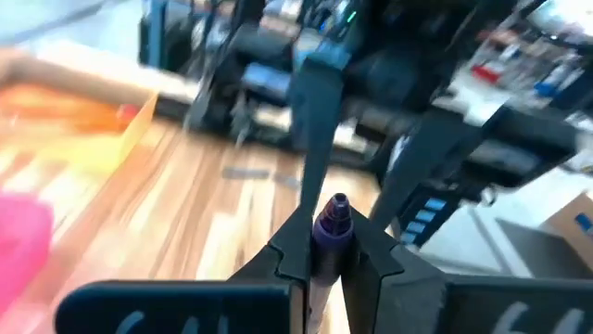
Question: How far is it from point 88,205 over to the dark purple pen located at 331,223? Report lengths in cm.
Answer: 43.5 centimetres

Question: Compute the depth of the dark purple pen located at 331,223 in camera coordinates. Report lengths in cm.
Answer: 8.3 centimetres

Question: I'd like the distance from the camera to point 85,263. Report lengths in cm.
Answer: 34.7 centimetres

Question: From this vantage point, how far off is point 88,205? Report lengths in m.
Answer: 0.403 metres

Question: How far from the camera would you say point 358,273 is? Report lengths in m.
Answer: 0.077 metres

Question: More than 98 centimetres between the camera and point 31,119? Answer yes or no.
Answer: no

